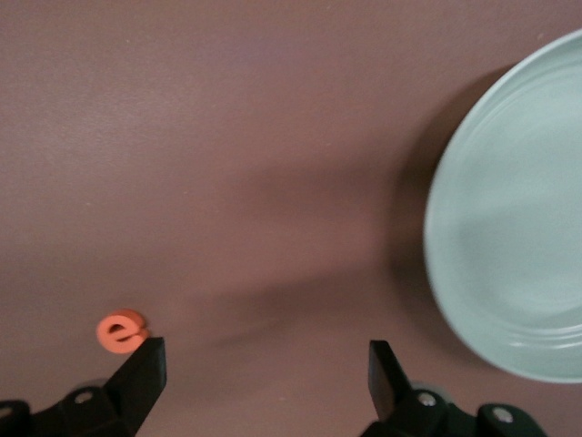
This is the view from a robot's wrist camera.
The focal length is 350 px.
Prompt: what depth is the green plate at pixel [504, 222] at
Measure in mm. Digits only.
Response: 209

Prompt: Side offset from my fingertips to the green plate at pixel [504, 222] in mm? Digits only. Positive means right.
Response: 137

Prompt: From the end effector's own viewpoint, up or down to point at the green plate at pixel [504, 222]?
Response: up

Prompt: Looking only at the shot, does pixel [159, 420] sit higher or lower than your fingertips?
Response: lower

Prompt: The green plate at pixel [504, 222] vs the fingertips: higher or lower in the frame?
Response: higher

